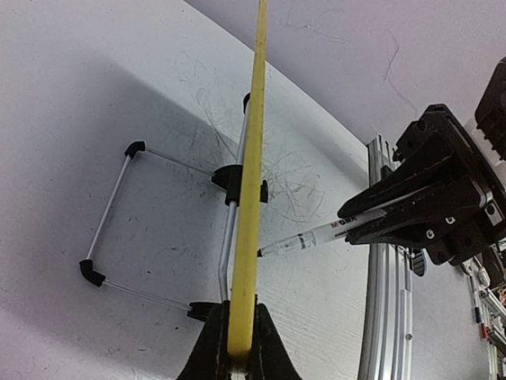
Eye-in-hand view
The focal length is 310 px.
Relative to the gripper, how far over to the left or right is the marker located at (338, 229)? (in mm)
52 millimeters right
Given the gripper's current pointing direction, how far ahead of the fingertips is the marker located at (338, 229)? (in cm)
6.5 centimeters
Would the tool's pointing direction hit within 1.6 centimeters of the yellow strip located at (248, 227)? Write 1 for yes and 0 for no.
0
